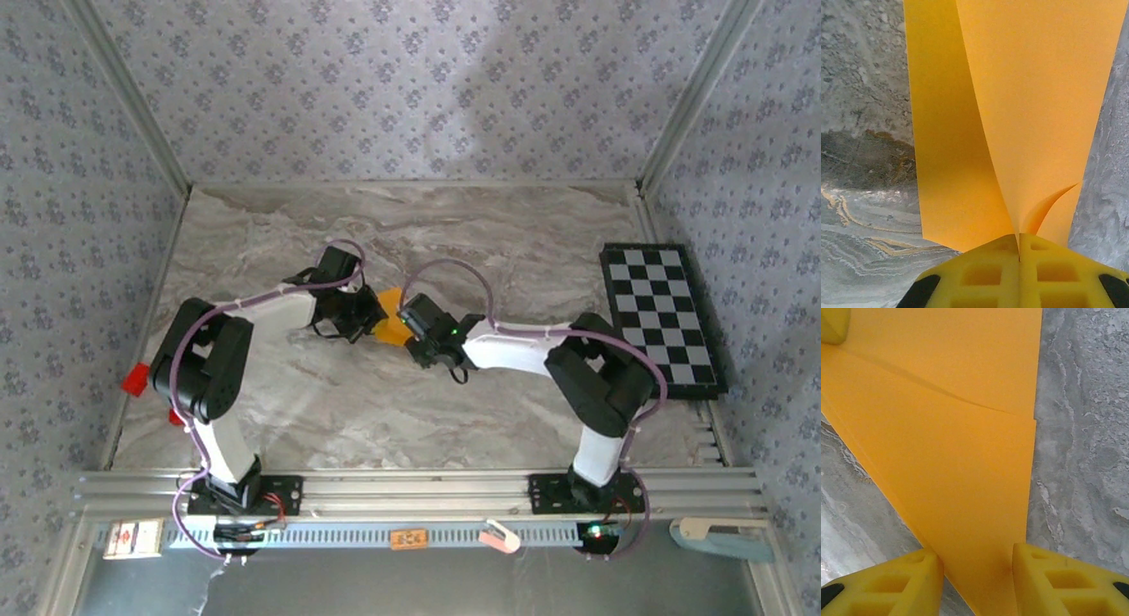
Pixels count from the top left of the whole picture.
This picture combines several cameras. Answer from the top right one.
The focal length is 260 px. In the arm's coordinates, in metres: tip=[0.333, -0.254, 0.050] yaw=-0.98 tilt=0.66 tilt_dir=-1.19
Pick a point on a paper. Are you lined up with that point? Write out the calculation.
Paper: at (1017, 94)
Where the gripper would land if lowered straight down: (979, 205)
Offset right in the image ≈ 0.023 m
Offset up in the image ≈ 0.045 m
Image right, in the arm's axes = (cos(yaw), sin(yaw)) = (cos(-0.98), sin(-0.98)) = (0.557, -0.830)
Image up, in the arm's axes = (-sin(yaw), cos(yaw)) = (0.830, 0.557)
Move = offset right * image right + offset up * image up = 0.023 * (0.557, -0.830) + 0.045 * (0.830, 0.557) = (0.050, 0.006) m
Goal = tip + move = (0.333, -0.254) + (0.050, 0.006) = (0.383, -0.248) m
Distance to move = sqrt(0.050^2 + 0.006^2) = 0.050 m
Lined up (within 0.02 m)? 0.050 >= 0.02, so no
